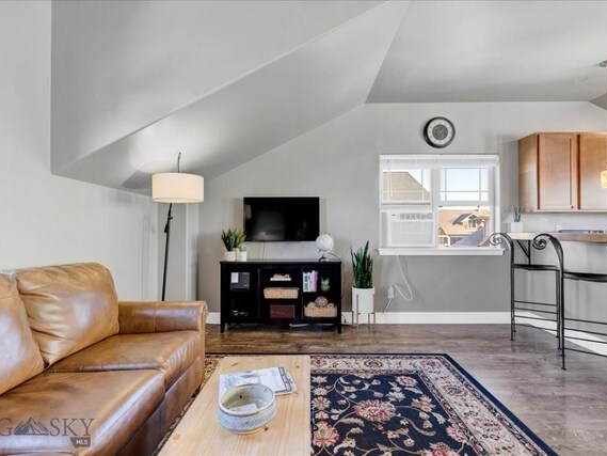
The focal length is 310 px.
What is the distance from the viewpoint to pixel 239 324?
3524 mm

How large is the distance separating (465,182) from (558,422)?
2.65 meters

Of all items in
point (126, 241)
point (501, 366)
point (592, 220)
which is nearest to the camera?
point (501, 366)

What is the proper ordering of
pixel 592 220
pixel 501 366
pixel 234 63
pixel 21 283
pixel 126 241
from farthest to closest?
pixel 592 220
pixel 126 241
pixel 501 366
pixel 234 63
pixel 21 283

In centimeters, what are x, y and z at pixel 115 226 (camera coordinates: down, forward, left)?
(-1, 279, 169)

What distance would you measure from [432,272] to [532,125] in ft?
6.90

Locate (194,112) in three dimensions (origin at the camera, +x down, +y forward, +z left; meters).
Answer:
(-0.82, 2.20, 0.77)

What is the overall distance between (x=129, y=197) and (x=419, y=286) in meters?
3.28

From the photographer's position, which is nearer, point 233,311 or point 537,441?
point 537,441

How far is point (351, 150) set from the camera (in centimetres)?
369

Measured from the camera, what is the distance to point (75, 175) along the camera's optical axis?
7.45 feet

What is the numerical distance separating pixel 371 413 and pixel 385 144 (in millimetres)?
2866

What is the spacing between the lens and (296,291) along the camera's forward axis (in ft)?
10.8

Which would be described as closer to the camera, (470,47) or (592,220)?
(470,47)

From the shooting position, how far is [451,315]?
11.9 feet

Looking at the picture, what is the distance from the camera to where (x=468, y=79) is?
10.1 ft

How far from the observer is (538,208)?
3.34 metres

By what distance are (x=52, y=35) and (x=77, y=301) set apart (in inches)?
72.2

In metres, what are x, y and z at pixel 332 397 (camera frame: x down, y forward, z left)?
(1.09, 1.99, -0.19)

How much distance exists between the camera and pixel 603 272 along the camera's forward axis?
2.53m

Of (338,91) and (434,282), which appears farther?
(434,282)

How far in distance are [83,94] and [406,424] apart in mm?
2908

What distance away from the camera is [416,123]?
12.1 ft
